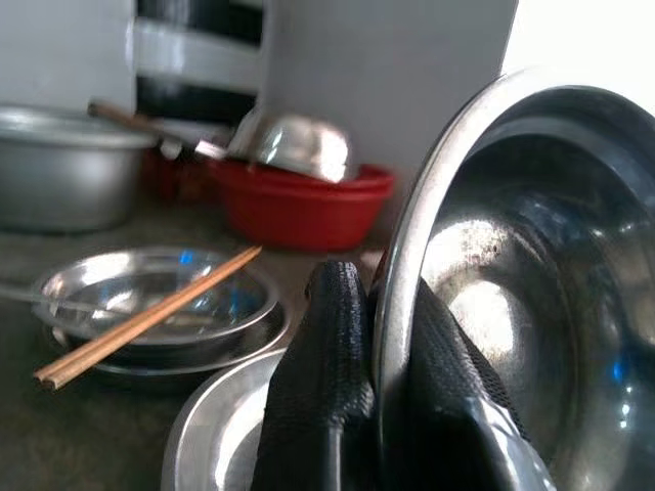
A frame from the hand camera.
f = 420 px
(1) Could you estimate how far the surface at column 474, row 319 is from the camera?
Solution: 14 cm
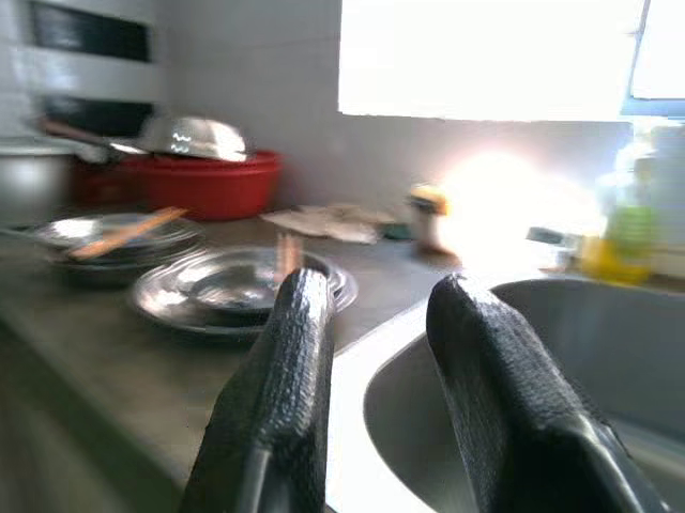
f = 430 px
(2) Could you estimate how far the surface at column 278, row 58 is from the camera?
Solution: 92 cm
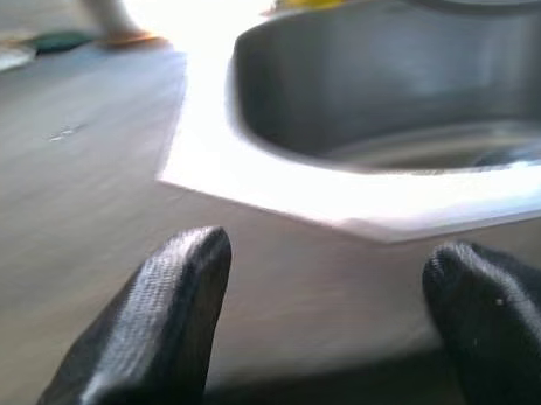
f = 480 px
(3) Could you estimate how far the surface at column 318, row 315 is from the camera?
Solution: 11 cm
